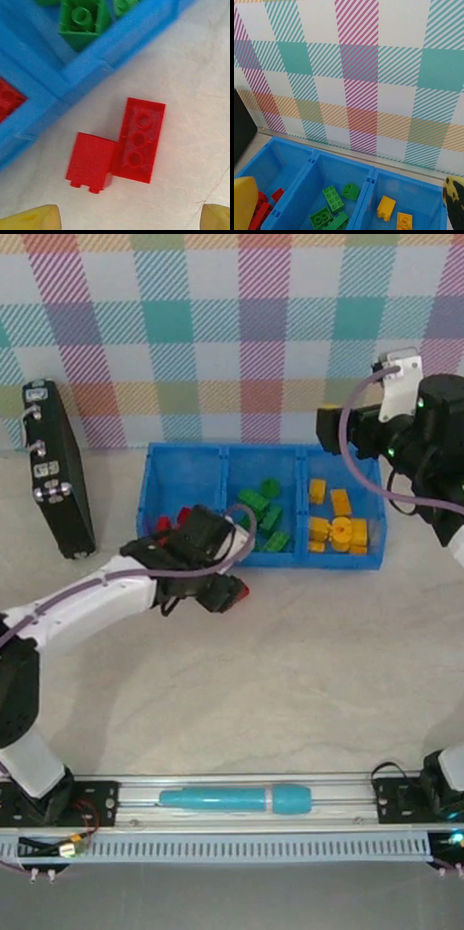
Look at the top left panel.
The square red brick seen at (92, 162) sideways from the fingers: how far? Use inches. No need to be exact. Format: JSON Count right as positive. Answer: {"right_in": -1}
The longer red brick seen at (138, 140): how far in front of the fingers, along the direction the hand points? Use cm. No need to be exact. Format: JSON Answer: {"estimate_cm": 10}
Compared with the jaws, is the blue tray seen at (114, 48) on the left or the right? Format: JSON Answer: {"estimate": "left"}
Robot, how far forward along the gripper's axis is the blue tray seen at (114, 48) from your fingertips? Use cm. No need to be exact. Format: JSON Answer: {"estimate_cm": 11}
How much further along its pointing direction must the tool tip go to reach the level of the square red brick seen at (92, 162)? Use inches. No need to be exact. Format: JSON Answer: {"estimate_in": 3}
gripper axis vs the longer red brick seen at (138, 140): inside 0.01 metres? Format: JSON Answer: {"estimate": false}
